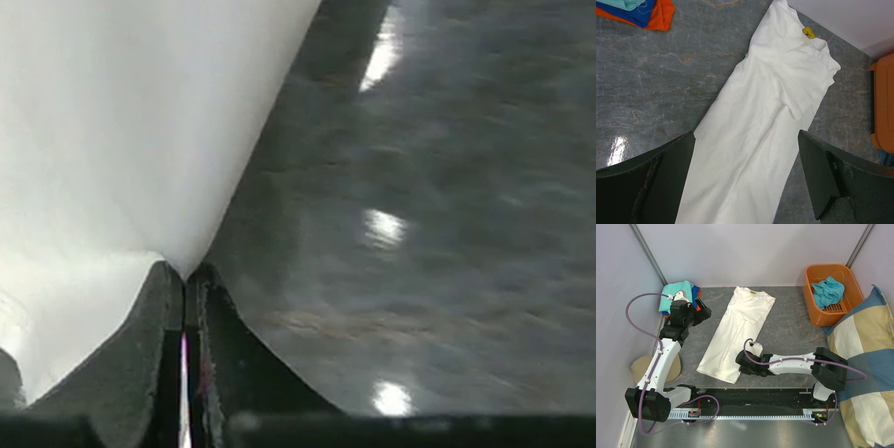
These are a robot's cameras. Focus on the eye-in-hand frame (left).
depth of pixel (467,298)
16.5 cm

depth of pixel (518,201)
15.1 cm

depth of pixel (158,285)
12.6 cm

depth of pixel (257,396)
8.3 cm

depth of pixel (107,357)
9.4 cm

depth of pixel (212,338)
10.2 cm

